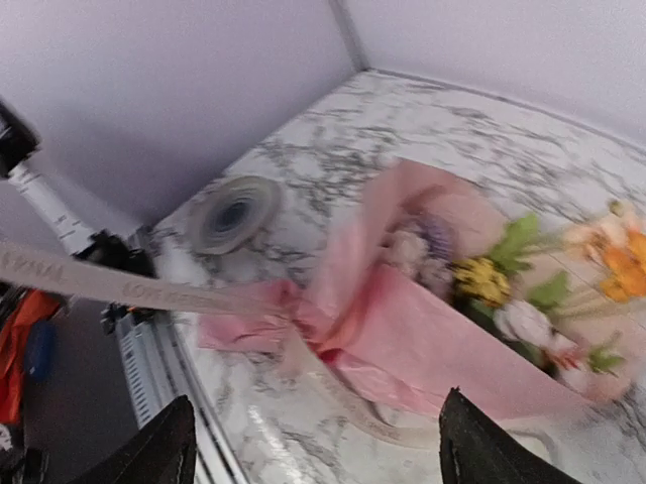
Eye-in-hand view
[request] The spot at column 467, row 294 and the spot at column 308, row 24: how much farther off is the second one?
[A] 46 cm
[B] 78 cm
[reply] [A]
[request] Who's closer to the camera, the spot at column 447, row 158 or the spot at column 414, row 255?
[A] the spot at column 414, row 255
[B] the spot at column 447, row 158
[reply] [A]
[request] Give an estimate of the distance between the spot at column 154, row 20 and the spot at column 447, row 158.
[A] 39 cm
[B] 65 cm
[C] 111 cm
[reply] [B]
[request] In three-dimensional space, how far apart are the spot at column 414, row 255 and the spot at column 480, row 298?
[A] 4 cm
[B] 9 cm
[reply] [B]
[request] So how far away from us is the spot at column 480, row 298 in this picture?
[A] 21 cm
[B] 32 cm
[reply] [B]
[request] Tell me the distance from the camera to the spot at column 107, row 84.
[A] 60 cm
[B] 38 cm
[reply] [A]
